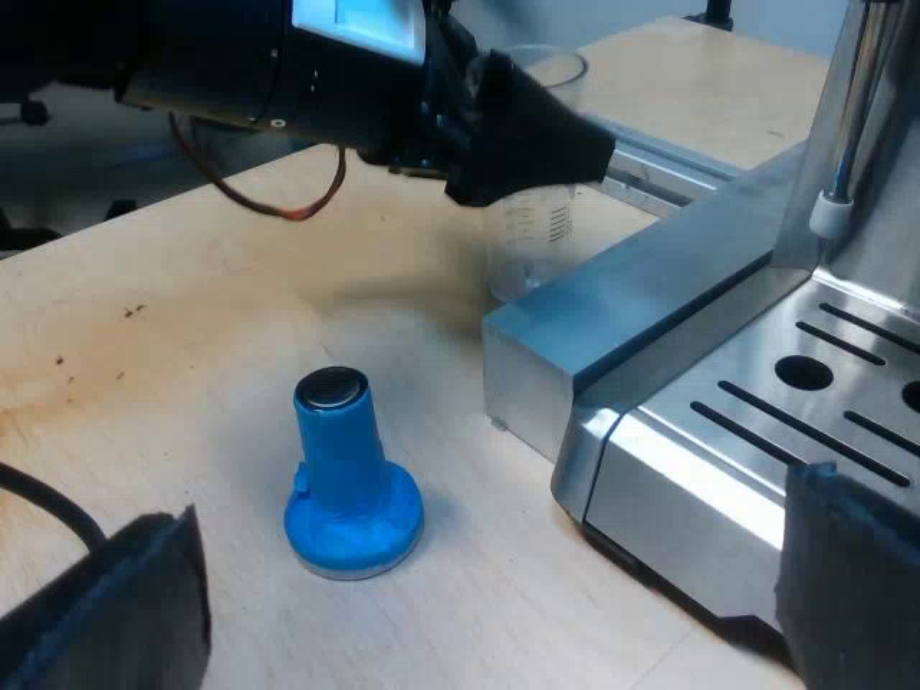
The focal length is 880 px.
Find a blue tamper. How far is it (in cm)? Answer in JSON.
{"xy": [350, 482], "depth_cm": 29.9}
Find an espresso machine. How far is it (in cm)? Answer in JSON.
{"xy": [674, 345], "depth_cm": 32.5}
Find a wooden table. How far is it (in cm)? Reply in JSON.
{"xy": [173, 374], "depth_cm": 40.7}
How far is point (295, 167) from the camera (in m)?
0.57
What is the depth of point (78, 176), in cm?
215.8
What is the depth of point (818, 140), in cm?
32.5
